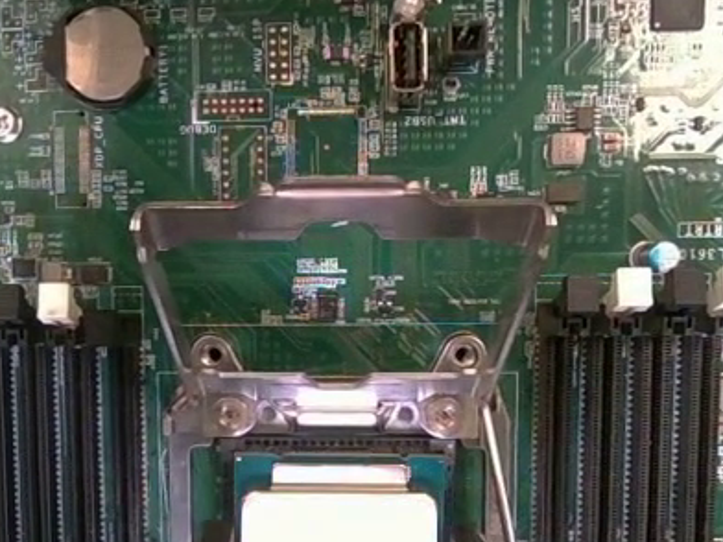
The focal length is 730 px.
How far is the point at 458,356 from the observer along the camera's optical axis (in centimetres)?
16.2

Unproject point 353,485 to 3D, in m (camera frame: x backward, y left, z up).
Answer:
(-0.149, 0.002, -0.045)

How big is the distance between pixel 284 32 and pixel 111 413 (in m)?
0.092

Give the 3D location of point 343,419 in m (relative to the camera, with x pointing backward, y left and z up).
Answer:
(-0.154, 0.004, -0.032)

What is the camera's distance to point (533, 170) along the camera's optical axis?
6.41 inches

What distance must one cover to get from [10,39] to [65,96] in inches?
0.71

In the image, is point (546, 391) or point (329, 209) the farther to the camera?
point (546, 391)

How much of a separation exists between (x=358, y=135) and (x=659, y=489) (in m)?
0.100

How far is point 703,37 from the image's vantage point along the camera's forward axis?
0.541 feet

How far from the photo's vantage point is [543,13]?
16.3 centimetres

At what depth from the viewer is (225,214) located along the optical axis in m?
0.104

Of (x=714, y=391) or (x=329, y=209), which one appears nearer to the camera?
(x=329, y=209)

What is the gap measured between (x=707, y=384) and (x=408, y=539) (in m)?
0.072

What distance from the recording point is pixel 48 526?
154mm

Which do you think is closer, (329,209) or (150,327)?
(329,209)

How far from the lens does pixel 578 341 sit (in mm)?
159

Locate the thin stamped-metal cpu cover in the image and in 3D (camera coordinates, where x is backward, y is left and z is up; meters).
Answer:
(343,218), at (-0.104, 0.003, 0.007)

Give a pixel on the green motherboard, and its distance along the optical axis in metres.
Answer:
(150, 163), 0.159 metres

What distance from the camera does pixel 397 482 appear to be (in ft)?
0.494
